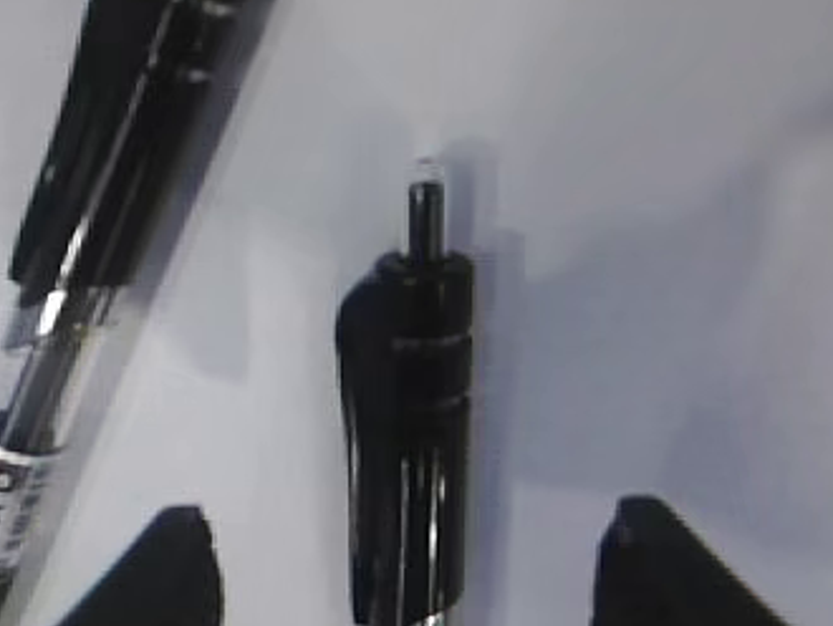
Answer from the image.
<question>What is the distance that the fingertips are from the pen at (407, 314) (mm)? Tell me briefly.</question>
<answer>Approximately 28 mm.</answer>
